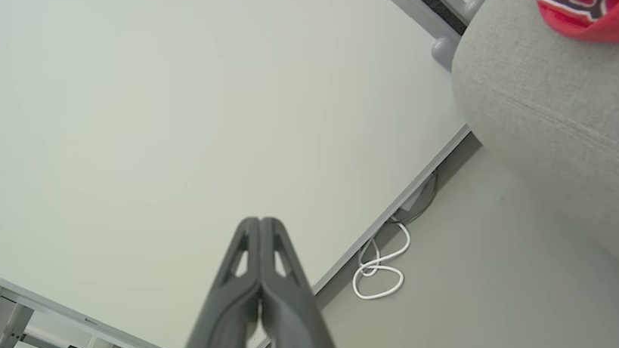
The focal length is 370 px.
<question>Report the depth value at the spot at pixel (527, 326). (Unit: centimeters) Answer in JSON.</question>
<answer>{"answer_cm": 55.2}</answer>
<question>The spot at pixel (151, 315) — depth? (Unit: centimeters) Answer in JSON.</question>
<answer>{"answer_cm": 88.3}</answer>
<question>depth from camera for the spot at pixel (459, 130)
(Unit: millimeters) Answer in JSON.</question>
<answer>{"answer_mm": 804}</answer>
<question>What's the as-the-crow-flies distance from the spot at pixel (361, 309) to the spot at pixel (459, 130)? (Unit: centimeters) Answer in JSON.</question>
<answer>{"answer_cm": 44.4}</answer>
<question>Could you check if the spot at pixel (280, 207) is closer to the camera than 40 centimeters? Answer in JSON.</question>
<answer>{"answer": false}</answer>
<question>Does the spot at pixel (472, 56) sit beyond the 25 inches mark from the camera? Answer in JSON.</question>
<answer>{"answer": false}</answer>
